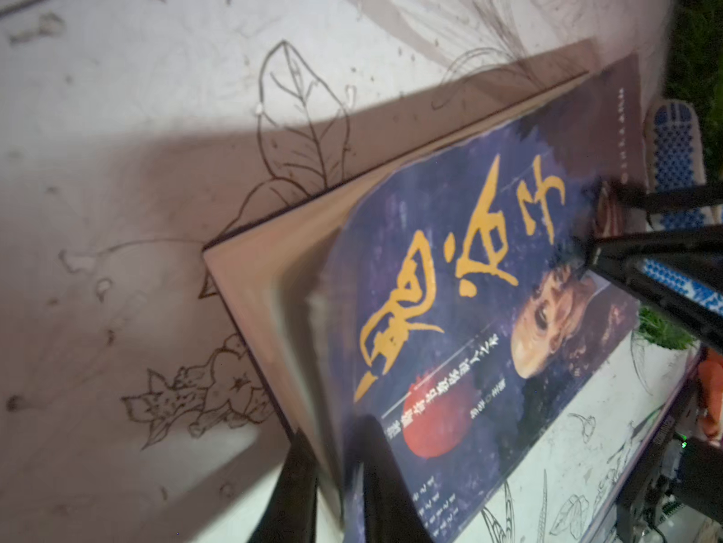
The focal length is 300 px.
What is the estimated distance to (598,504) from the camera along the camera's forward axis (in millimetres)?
278

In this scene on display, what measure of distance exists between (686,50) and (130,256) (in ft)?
1.118

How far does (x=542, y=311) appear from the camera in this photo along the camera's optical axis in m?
0.145

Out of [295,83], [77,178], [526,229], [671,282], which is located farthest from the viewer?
[671,282]

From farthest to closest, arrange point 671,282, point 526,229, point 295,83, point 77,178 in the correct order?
point 671,282 > point 526,229 > point 295,83 > point 77,178

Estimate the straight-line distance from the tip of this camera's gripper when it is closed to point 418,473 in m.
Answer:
0.039

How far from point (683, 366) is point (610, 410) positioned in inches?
7.65

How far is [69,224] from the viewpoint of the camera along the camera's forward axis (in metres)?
0.059

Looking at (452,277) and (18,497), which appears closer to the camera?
(18,497)

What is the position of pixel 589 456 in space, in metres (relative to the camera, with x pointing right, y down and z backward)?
(0.174, 0.133, -0.250)

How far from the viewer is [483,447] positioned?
134mm

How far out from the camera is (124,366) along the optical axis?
2.69 inches

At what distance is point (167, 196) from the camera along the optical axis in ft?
0.224

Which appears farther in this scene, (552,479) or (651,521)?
(651,521)

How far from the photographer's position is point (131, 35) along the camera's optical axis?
6.0 cm

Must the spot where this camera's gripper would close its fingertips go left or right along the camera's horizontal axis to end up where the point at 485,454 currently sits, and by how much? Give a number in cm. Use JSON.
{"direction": "right", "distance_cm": 6.0}

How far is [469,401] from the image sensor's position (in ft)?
0.407

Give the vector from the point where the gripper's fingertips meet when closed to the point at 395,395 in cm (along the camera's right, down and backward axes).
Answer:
(1.9, -1.1, -0.8)

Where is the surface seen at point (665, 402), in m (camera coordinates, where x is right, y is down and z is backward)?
(0.323, 0.131, -0.354)

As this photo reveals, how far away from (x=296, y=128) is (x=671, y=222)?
8.63 inches

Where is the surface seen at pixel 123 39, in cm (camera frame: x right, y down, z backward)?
(-5.0, -4.6, -6.0)

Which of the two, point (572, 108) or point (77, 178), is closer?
point (77, 178)

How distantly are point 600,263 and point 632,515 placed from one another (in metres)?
0.290

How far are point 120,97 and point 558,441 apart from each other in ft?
0.907

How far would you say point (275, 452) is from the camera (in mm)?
94

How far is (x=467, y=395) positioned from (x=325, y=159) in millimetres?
98

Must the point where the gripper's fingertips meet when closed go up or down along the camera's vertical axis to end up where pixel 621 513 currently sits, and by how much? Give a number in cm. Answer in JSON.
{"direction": "down", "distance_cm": 15.9}
